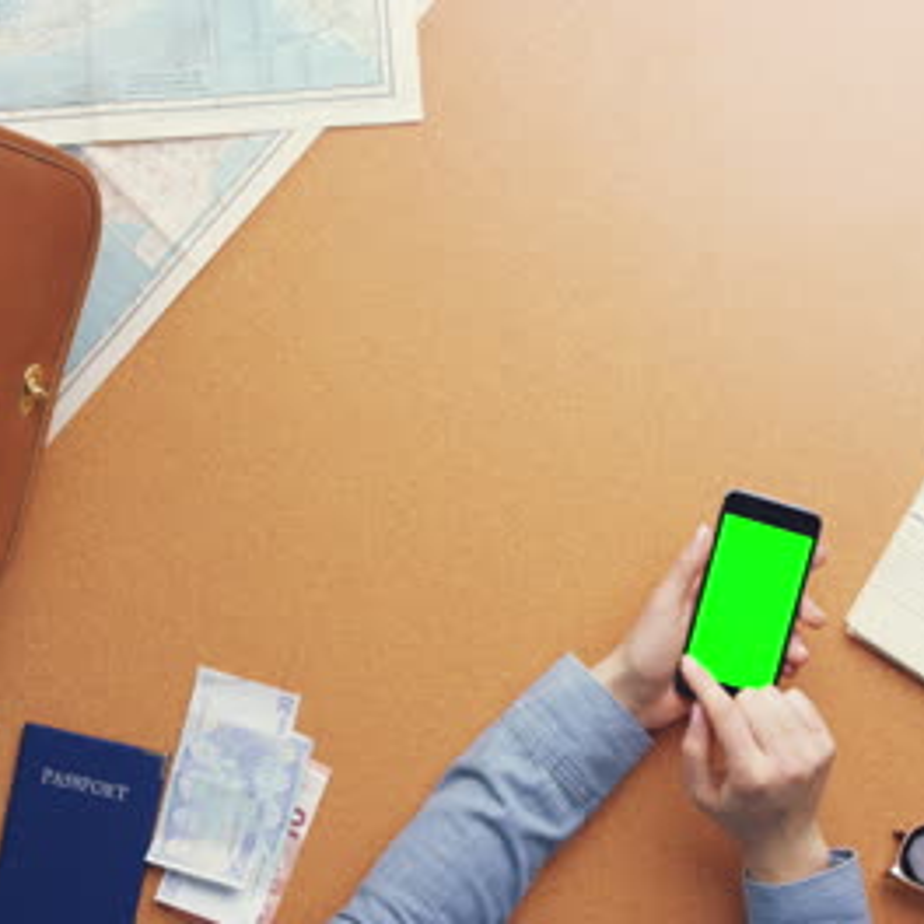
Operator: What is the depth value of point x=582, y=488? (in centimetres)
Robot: 83.9 cm
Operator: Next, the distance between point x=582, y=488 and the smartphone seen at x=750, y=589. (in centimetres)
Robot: 13.5 cm
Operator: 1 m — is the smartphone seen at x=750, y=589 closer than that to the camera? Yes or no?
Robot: Yes
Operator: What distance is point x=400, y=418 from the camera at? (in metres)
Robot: 0.843 m
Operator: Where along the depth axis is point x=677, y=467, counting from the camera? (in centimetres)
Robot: 84.0 cm
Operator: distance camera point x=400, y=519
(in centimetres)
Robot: 84.0 cm
